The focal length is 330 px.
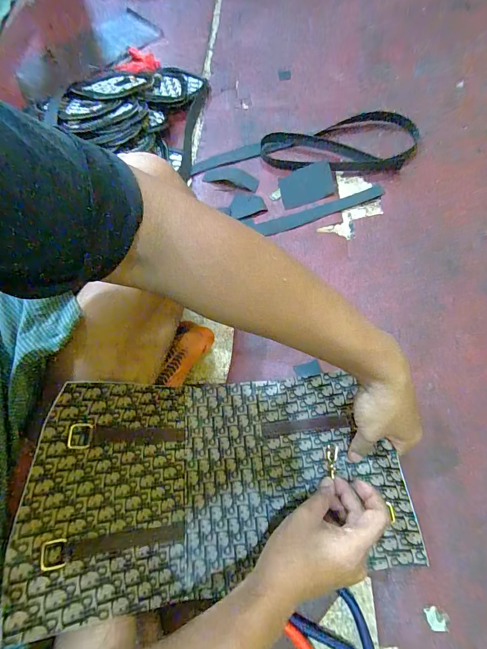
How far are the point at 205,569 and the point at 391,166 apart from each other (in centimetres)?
66.2

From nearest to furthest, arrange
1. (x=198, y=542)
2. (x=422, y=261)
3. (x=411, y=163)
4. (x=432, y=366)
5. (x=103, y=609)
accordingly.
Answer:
(x=103, y=609), (x=198, y=542), (x=432, y=366), (x=422, y=261), (x=411, y=163)

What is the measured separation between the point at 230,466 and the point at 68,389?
20.6 centimetres

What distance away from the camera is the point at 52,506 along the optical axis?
0.31m

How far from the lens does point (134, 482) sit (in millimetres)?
363

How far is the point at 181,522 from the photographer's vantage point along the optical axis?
14.77 inches

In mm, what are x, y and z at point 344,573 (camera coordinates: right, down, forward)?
(91, 220, 281)

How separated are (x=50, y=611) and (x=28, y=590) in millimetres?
25

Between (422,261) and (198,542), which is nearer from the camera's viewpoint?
(198,542)

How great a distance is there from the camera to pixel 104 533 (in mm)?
330

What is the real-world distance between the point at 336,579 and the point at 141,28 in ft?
3.99

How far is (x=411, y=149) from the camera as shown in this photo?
1.886 feet

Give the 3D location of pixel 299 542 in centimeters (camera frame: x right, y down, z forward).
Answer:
(5.3, 19.9, 29.5)

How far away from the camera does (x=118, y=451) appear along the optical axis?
1.166 ft

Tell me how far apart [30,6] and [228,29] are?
2.132ft

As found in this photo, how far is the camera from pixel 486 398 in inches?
15.83

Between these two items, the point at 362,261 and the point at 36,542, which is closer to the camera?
the point at 36,542

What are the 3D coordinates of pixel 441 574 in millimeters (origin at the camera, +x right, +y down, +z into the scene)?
(217, 272, 340)

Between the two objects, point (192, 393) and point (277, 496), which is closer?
point (277, 496)

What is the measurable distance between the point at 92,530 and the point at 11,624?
81mm

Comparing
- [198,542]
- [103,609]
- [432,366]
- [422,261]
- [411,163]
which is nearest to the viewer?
[103,609]

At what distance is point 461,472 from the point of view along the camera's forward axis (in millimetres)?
374

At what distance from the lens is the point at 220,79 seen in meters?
0.75
